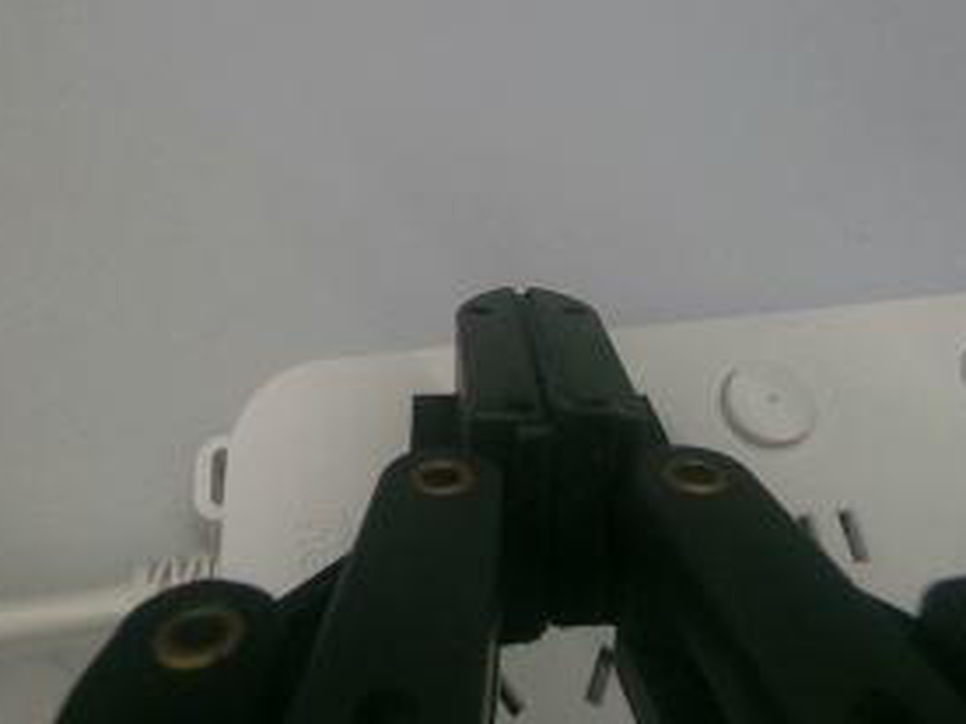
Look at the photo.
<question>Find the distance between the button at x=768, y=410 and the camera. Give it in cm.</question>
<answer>12.2</answer>
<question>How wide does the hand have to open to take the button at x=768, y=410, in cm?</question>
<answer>1.5</answer>
